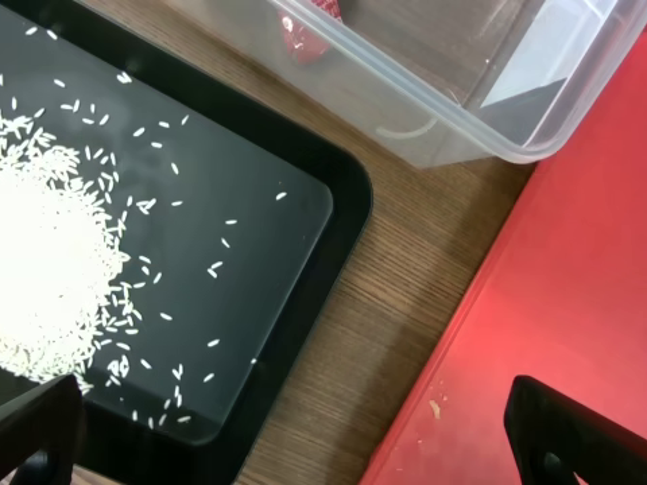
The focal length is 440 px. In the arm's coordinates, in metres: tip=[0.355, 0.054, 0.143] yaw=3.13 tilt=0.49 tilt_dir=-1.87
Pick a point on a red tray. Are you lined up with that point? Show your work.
Red tray: at (592, 311)
Where the gripper would land: (256, 305)
Offset right in the picture ≈ 0.215 m
Offset up in the picture ≈ -0.008 m
Picture right, in the arm's axes = (cos(yaw), sin(yaw)) = (cos(3.13), sin(3.13)) = (-1.000, 0.012)
Picture up, in the arm's axes = (-sin(yaw), cos(yaw)) = (-0.012, -1.000)
Move = offset right × picture right + offset up × picture up = 0.215 × (-1.000, 0.012) + (-0.008) × (-0.012, -1.000) = (-0.215, 0.011) m
Goal = tip + move = (0.355, 0.054) + (-0.215, 0.011) = (0.140, 0.065) m
Length of the move = √((-0.215)² + 0.011²) = 0.215 m
Lined up (within 0.02 m)? 0.215 ≥ 0.02, so no
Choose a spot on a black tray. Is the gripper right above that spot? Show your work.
Black tray: at (194, 453)
Where the gripper would land: (256, 305)
Offset right in the picture ≈ -0.033 m
Offset up in the picture ≈ -0.079 m
Picture right, in the arm's axes = (cos(yaw), sin(yaw)) = (cos(3.13), sin(3.13)) = (-1.000, 0.012)
Picture up, in the arm's axes = (-sin(yaw), cos(yaw)) = (-0.012, -1.000)
Move = offset right × picture right + offset up × picture up = -0.033 × (-1.000, 0.012) + (-0.079) × (-0.012, -1.000) = (0.034, 0.079) m
Goal = tip + move = (0.355, 0.054) + (0.034, 0.079) = (0.389, 0.133) m
Length of the move = √(0.034² + 0.079²) = 0.086 m
Lined up (within 0.02 m)? 0.086 ≥ 0.02, so no
